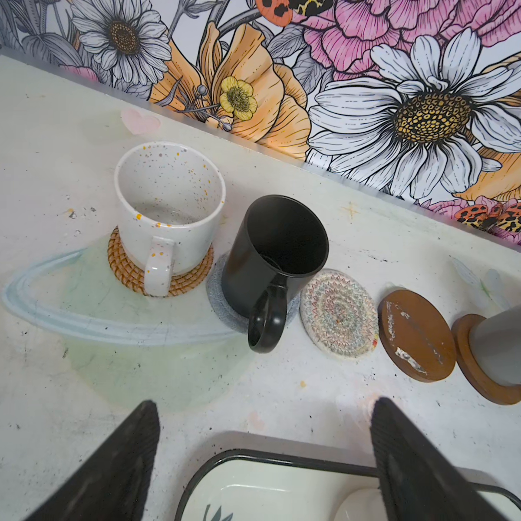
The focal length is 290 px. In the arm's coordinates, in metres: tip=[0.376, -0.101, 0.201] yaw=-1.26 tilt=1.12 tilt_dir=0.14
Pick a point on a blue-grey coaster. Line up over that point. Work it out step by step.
Blue-grey coaster: at (235, 322)
Going straight down, the gripper lands at: (188, 456)
Error right in the image ~ 0.032 m
Error up in the image ~ 0.109 m
Image right, in the arm's axes = (cos(yaw), sin(yaw)) = (cos(-1.26), sin(-1.26)) = (0.306, -0.952)
Image up, in the arm's axes = (-sin(yaw), cos(yaw)) = (0.952, 0.306)
Move = error right * image right + error up * image up = 0.032 * (0.306, -0.952) + 0.109 * (0.952, 0.306) = (0.114, 0.003) m
Goal = tip + move = (0.376, -0.101) + (0.114, 0.003) = (0.490, -0.098) m
Length of the move = sqrt(0.114**2 + 0.003**2) = 0.114 m
Lined up before moving (within 0.02 m)? 0.114 >= 0.02, so no
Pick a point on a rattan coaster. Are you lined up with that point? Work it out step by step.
Rattan coaster: at (128, 272)
Going straight down, the gripper lands at: (188, 456)
Error right in the image ~ -0.080 m
Error up in the image ~ 0.142 m
Image right, in the arm's axes = (cos(yaw), sin(yaw)) = (cos(-1.26), sin(-1.26)) = (0.306, -0.952)
Image up, in the arm's axes = (-sin(yaw), cos(yaw)) = (0.952, 0.306)
Move = error right * image right + error up * image up = -0.080 * (0.306, -0.952) + 0.142 * (0.952, 0.306) = (0.111, 0.120) m
Goal = tip + move = (0.376, -0.101) + (0.111, 0.120) = (0.487, 0.019) m
Length of the move = sqrt(0.111**2 + 0.120**2) = 0.163 m
Lined up (within 0.02 m)? 0.163 >= 0.02, so no
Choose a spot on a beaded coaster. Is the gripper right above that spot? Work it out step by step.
Beaded coaster: at (337, 305)
Going straight down, the gripper lands at: (188, 456)
Error right in the image ~ 0.154 m
Error up in the image ~ 0.144 m
Image right, in the arm's axes = (cos(yaw), sin(yaw)) = (cos(-1.26), sin(-1.26)) = (0.306, -0.952)
Image up, in the arm's axes = (-sin(yaw), cos(yaw)) = (0.952, 0.306)
Move = error right * image right + error up * image up = 0.154 * (0.306, -0.952) + 0.144 * (0.952, 0.306) = (0.184, -0.103) m
Goal = tip + move = (0.376, -0.101) + (0.184, -0.103) = (0.560, -0.204) m
Length of the move = sqrt(0.184**2 + (-0.103)**2) = 0.211 m
Lined up (within 0.02 m)? 0.211 >= 0.02, so no
